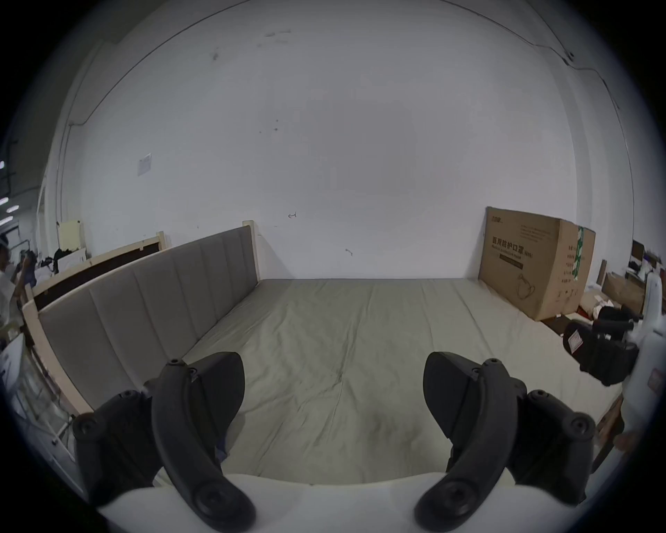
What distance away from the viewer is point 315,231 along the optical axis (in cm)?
113.6

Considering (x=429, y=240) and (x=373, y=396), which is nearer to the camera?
(x=373, y=396)

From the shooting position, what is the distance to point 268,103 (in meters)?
0.894

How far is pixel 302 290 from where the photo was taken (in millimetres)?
1038

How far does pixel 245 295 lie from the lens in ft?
3.315

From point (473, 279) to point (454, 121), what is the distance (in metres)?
1.026

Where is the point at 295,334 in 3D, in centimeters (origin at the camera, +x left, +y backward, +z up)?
(13.6, -67.8, -24.2)

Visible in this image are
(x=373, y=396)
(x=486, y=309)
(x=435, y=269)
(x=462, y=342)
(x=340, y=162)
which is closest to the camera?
(x=373, y=396)

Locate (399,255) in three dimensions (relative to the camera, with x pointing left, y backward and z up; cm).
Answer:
(-39.5, -114.4, 6.9)

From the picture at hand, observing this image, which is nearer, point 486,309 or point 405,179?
point 486,309

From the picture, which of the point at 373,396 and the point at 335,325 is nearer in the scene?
the point at 373,396

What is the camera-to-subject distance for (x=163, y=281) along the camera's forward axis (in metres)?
0.467

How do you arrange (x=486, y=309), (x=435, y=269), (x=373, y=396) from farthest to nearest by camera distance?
(x=435, y=269), (x=486, y=309), (x=373, y=396)

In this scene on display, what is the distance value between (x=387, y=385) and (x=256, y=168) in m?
1.234

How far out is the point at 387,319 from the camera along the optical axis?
75.6 cm

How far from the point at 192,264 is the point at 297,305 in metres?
0.484

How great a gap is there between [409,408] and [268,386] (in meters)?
0.364

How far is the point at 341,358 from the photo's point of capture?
0.557m

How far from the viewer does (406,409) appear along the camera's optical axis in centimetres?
36.8

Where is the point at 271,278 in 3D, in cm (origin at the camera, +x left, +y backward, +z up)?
(39.3, -122.2, -7.3)

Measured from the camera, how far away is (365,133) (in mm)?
932

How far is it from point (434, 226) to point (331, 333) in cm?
87.9

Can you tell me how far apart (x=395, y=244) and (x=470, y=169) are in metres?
0.695
